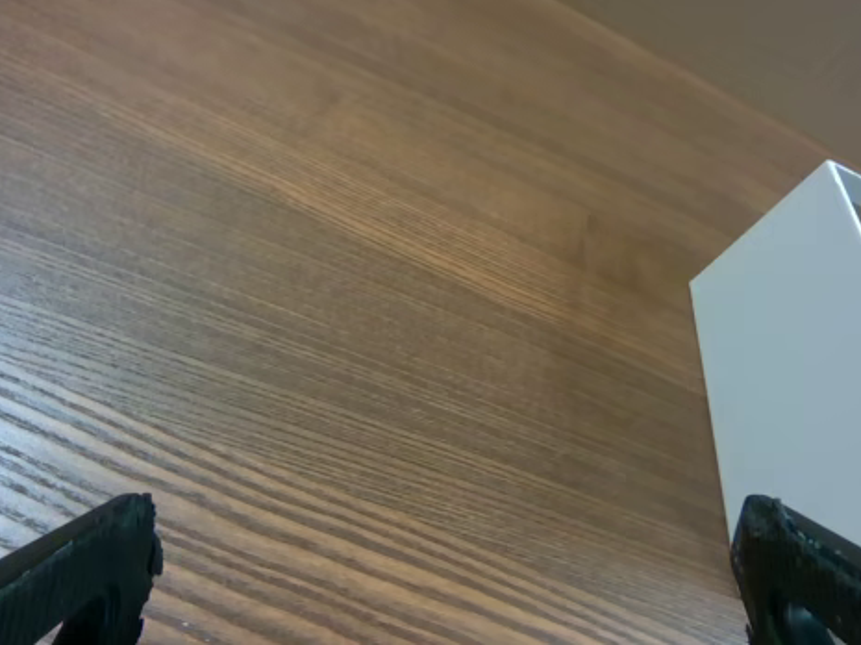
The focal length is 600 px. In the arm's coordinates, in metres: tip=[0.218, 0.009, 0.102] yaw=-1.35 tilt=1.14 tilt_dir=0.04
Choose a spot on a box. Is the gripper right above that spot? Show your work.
Box: pixel (837, 438)
Where the gripper would land: (303, 639)
Offset right in the image ≈ 0.182 m
Offset up in the image ≈ 0.073 m
Image right, in the arm's axes = (cos(yaw), sin(yaw)) = (cos(-1.35), sin(-1.35)) = (0.219, -0.976)
Image up, in the arm's axes = (-sin(yaw), cos(yaw)) = (0.976, 0.219)
Move = offset right * image right + offset up * image up = 0.182 * (0.219, -0.976) + 0.073 * (0.976, 0.219) = (0.111, -0.162) m
Target = tip + move = (0.218, 0.009) + (0.111, -0.162) = (0.329, -0.153) m
Length of the move = sqrt(0.111^2 + (-0.162)^2) = 0.196 m
Lined up (within 0.02 m)? 0.196 >= 0.02, so no
